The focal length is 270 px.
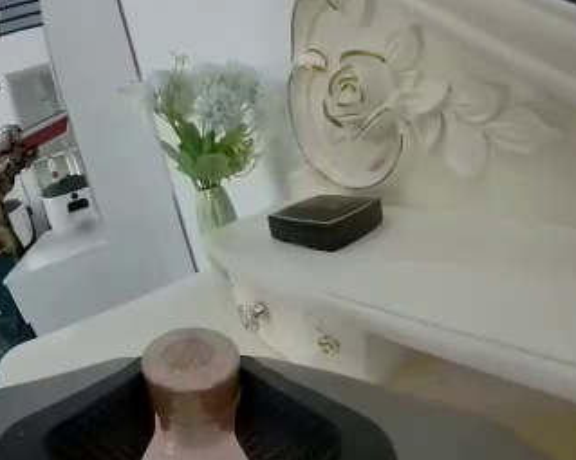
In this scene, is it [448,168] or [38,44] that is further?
[38,44]

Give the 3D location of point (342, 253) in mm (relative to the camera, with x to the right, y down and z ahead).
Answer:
(36, 15, 187)

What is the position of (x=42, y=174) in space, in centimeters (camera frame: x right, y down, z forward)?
(-225.2, -53.9, 183.5)

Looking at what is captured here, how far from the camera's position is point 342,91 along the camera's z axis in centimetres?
20.8

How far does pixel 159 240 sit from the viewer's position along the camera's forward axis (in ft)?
2.812

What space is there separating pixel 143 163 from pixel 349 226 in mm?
782

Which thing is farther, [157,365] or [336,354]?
[336,354]

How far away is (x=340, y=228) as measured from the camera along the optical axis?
18.8 cm

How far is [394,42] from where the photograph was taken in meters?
0.165

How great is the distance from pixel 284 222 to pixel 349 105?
0.104 m

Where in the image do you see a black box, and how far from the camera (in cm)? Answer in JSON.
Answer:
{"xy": [327, 224], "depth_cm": 18.5}

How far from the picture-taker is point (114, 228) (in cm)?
75.5

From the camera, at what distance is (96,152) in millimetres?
671

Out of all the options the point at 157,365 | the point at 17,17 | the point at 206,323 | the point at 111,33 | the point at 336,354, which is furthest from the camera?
the point at 17,17

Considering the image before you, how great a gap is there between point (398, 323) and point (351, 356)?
0.175ft

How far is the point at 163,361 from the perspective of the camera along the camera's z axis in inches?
3.29

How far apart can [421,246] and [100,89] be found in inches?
35.37

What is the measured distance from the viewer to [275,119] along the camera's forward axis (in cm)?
29.0
